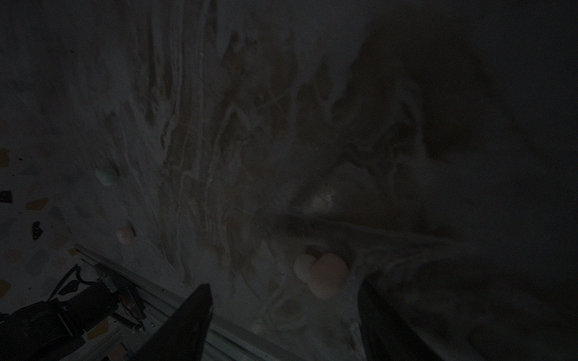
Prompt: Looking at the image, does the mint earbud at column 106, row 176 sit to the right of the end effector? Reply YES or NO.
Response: NO

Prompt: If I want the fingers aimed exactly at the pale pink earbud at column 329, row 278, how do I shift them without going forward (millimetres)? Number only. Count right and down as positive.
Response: (21, -6)

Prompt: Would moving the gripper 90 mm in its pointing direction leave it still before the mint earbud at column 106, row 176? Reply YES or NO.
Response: YES

